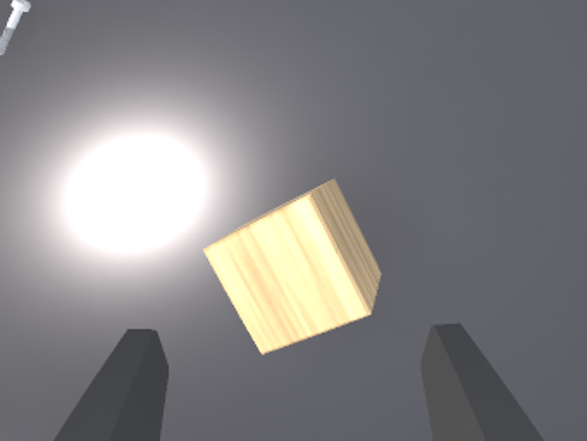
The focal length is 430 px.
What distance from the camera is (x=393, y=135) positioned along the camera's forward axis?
16.1 cm

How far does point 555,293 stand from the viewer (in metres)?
0.15

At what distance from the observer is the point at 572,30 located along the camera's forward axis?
132mm

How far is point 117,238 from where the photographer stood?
0.676 feet

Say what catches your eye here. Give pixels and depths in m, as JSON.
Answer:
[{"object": "block", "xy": [298, 269], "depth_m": 0.137}, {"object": "bolt", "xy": [12, 24], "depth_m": 0.191}]

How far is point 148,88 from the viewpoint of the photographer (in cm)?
18.4

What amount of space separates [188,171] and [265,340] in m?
0.08

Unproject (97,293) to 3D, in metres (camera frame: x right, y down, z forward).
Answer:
(-0.107, 0.039, 0.218)

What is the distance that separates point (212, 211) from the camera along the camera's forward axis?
7.42 inches

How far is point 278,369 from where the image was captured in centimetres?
19.7

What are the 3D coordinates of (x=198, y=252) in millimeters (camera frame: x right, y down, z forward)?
(-43, 14, 195)

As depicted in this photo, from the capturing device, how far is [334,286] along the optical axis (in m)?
0.14

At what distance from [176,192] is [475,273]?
13.4 centimetres
